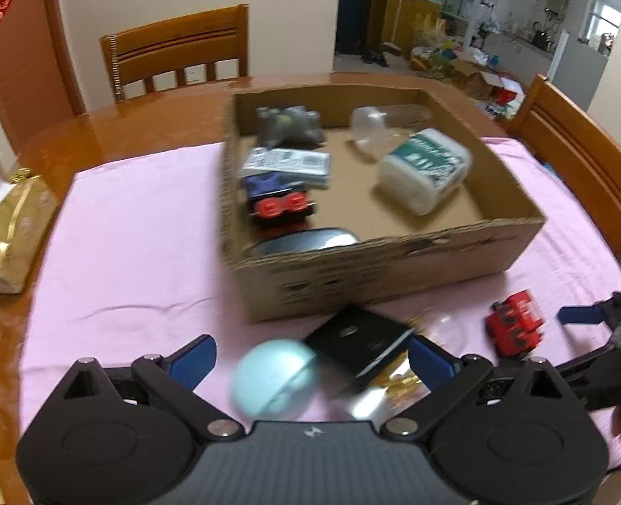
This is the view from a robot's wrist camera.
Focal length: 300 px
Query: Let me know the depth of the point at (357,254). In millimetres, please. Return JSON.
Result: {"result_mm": 172}
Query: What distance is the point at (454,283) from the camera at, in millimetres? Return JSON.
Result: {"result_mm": 248}
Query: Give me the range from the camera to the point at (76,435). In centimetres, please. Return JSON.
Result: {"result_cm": 4.3}
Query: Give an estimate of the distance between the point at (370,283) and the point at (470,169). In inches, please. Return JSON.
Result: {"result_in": 7.7}
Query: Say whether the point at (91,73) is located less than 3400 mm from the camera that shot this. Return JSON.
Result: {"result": true}
